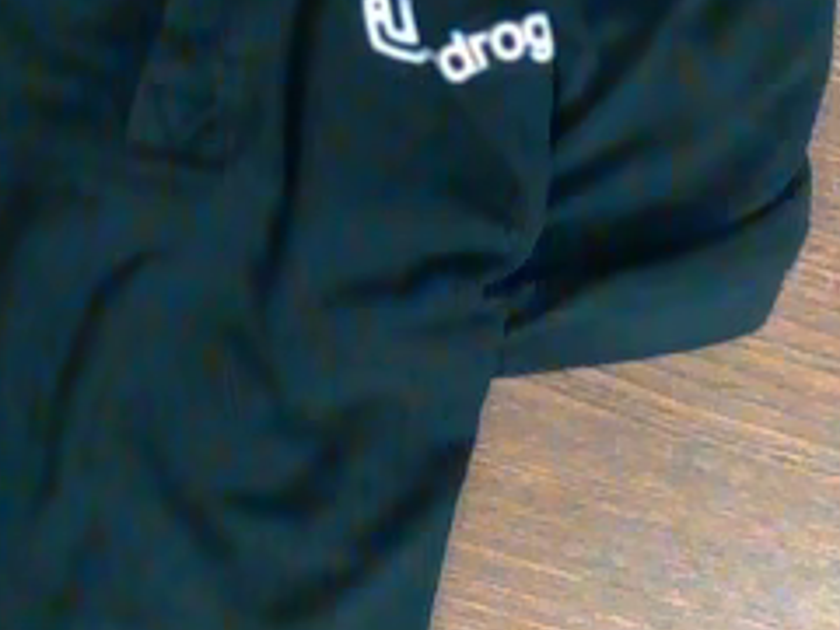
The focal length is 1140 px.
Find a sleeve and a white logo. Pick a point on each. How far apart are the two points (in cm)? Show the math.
Sleeve: pixel (694, 75), depth ≈ 28.6 cm
White logo: pixel (523, 40), depth ≈ 28.2 cm
Offset across the image ≈ 4.4 cm
Depth offset = 28.6 - 28.2 = 0.4 cm
Straight-line distance = √(offset across the image² + depth offset²) = √(4.4² + 0.4²) = 4.4 cm
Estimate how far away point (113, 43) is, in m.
0.29
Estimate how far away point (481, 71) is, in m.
0.28
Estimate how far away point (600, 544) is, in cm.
31.0
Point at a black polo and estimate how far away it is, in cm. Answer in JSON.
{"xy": [141, 103], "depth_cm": 27.7}
